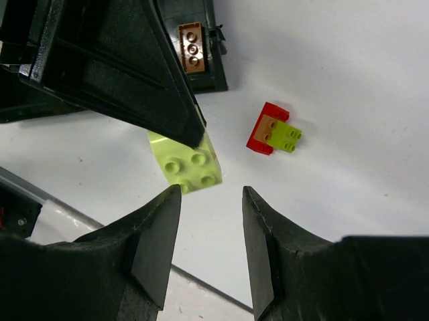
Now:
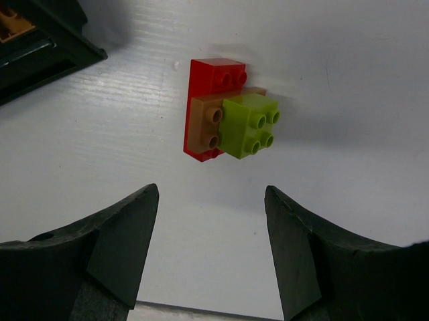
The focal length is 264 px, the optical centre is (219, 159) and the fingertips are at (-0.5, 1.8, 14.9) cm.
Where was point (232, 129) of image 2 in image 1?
[277, 133]
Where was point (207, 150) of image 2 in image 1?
[262, 141]
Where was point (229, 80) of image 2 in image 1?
[281, 114]
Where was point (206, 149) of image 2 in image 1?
[262, 140]
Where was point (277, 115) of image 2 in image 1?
[300, 135]
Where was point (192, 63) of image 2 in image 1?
[266, 103]
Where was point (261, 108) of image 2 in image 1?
[293, 128]
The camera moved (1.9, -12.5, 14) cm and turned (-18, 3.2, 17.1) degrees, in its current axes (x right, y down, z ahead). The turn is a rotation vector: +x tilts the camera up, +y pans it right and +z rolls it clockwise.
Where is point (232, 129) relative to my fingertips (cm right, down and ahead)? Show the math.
Match in image 1: (277, 133)
Lens distortion: small
Corrected for the turn = (277, 133) rotated by (18, -3.2, -17.1) degrees = (242, 30)
Disparity in y = 30 - 129 = -99 px
Pixels from centre = 30 - 159 = -129 px
Depth = (focal length * move down - pixels from centre * move ahead) / disparity = (264 * (-12.5) - (-129) * 14) / (-99) = (-3300 - (-1806)) / (-99) = -1494 / (-99) = 15.1 cm
Right of the camera = (x - centre x) * depth / focal length = (232 - 219) * 15.1 / 264 = 0.7 cm
Down from the camera = (y - centre y) * depth / focal length = (129 - 159) * 15.1 / 264 = -1.7 cm
Offset = (right, down, depth) - fingertips = (0.7, -1.7, 15.1) - (-0.5, 1.8, 14.9) = (1.2, -3.5, 0.2) cm
Would the fingertips close on that exact spot? no
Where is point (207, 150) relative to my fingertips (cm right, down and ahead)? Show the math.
Match in image 1: (262, 141)
Lens distortion: small
Corrected for the turn = (262, 141) rotated by (18, -3.2, -17.1) degrees = (229, 44)
Disparity in y = 44 - 150 = -106 px
Pixels from centre = 44 - 159 = -115 px
Depth = (focal length * move down - pixels from centre * move ahead) / disparity = (264 * (-12.5) - (-115) * 14) / (-106) = (-3300 - (-1610)) / (-106) = -1690 / (-106) = 15.9 cm
Right of the camera = (x - centre x) * depth / focal length = (207 - 219) * 15.9 / 264 = -0.7 cm
Down from the camera = (y - centre y) * depth / focal length = (150 - 159) * 15.9 / 264 = -0.5 cm
Offset = (right, down, depth) - fingertips = (-0.7, -0.5, 15.9) - (-0.5, 1.8, 14.9) = (-0.2, -2.3, 1.0) cm
Would the fingertips close on that exact spot? no
